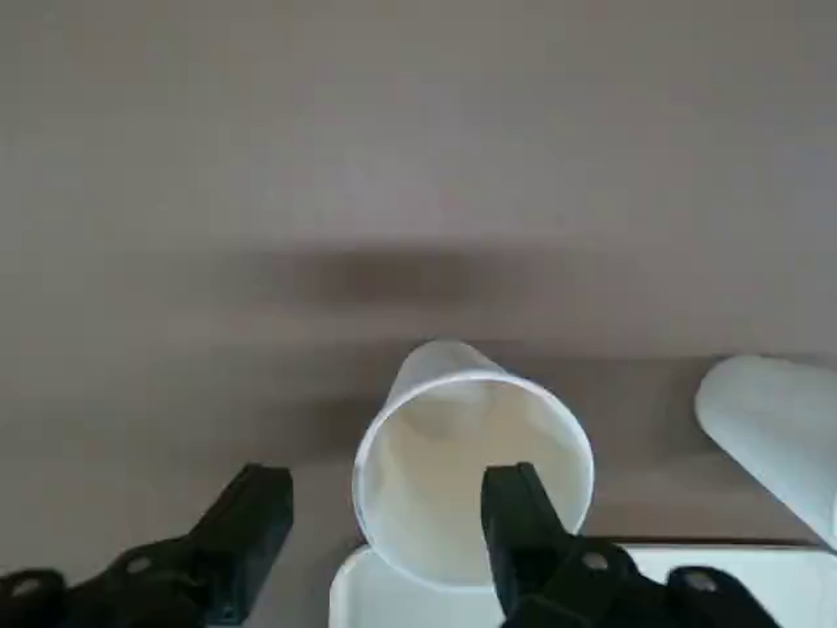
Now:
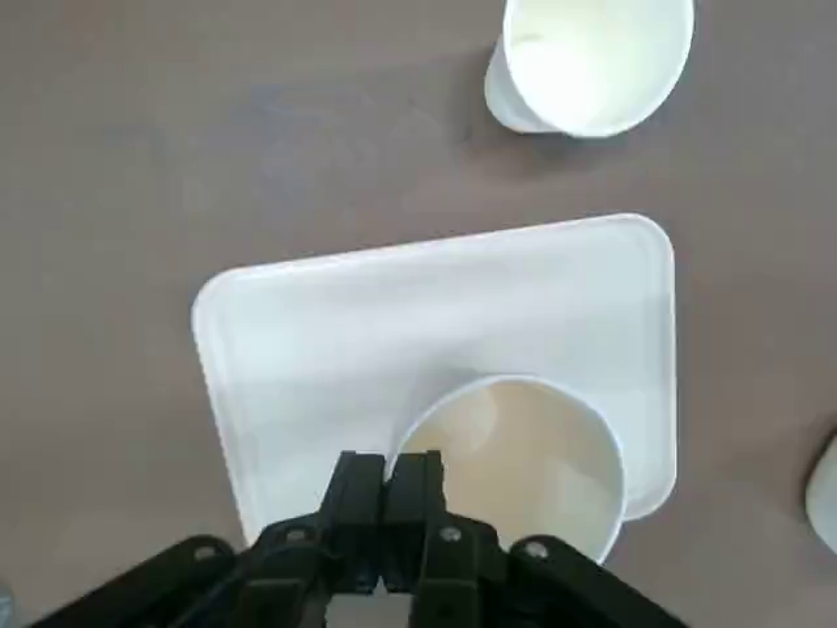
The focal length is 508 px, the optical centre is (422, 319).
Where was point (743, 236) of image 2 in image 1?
out of view
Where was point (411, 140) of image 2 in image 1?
[607, 435]
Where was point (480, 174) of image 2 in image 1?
[670, 480]
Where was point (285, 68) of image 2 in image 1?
[494, 343]
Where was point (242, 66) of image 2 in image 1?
[449, 333]
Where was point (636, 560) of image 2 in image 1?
out of view
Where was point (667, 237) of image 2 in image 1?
out of view
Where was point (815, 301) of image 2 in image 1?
out of view
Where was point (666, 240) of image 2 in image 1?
out of view
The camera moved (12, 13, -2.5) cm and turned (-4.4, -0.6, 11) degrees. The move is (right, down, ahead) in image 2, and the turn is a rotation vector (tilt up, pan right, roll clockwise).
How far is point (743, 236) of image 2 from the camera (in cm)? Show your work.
In image 1: out of view, so can't triangulate
Depth ≈ 33.2 cm
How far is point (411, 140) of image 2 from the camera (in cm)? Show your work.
In image 1: (607, 435)
Lens distortion: small
Without the rotation = (607, 435) rotated by (4.4, 0.6, -11) degrees = (626, 358)
Parallax in y = 358 - 140 = 218 px
Pixels from centre = 358 - 319 = 39 px
Depth = (focal length · move down - pixels from centre · move ahead) / parallax = (508 · 13 - 39 · (-2.5)) / 218 = (6604 - (-97.5)) / 218 = 6701.5 / 218 = 30.7 cm
